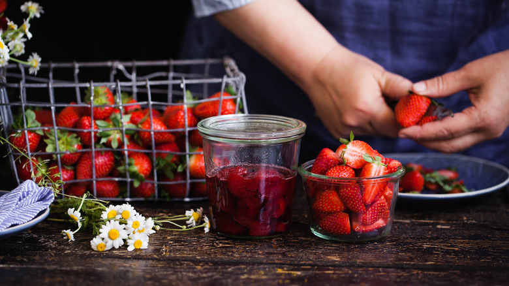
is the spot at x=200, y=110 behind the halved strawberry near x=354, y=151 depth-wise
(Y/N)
Y

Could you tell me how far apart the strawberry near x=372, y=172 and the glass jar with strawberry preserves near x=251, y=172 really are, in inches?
4.9 in

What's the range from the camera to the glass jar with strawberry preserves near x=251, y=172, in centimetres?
72.6 cm

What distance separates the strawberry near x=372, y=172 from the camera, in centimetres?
71.5 cm

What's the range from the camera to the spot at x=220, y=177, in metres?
0.729 m

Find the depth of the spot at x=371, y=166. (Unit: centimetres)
71.7 cm

